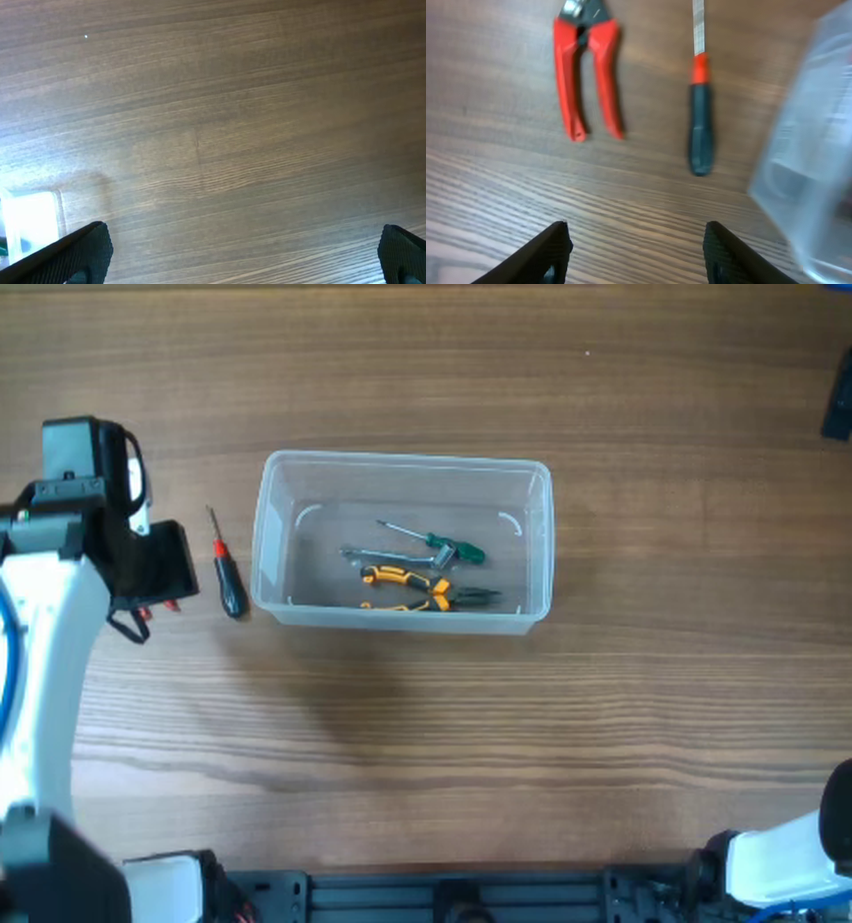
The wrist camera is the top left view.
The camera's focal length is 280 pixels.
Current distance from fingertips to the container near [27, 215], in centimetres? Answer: 43.7 centimeters.
